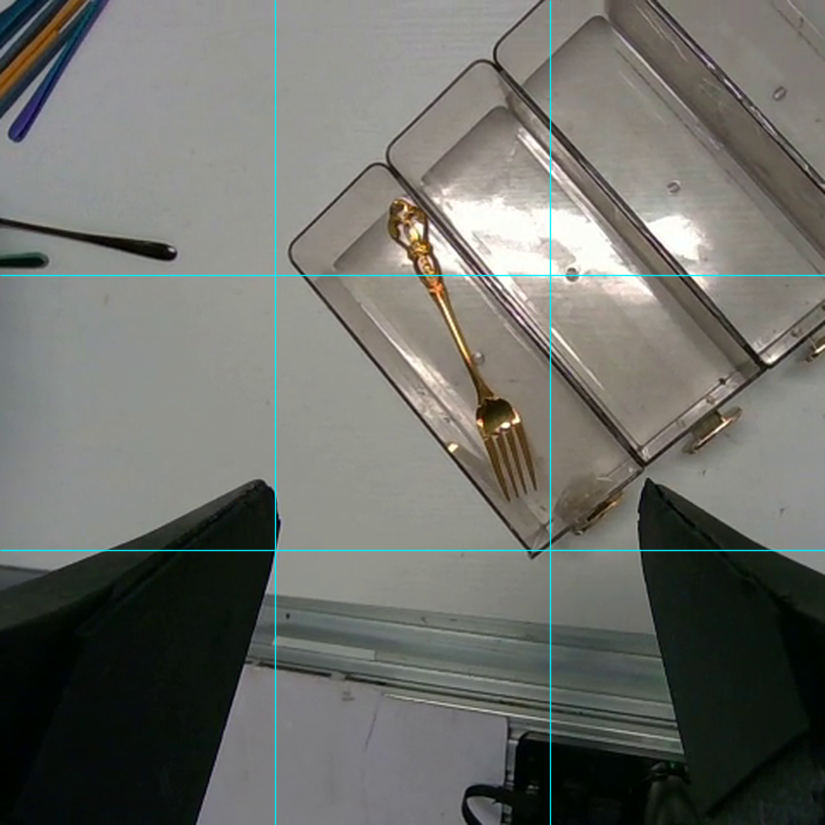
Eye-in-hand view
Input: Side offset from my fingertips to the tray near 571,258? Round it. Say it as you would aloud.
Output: Six centimetres right
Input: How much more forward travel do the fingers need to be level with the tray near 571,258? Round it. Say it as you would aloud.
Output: Twenty-six centimetres
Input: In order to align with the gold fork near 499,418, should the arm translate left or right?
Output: Right
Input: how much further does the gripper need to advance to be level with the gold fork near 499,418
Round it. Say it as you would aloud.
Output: Nineteen centimetres
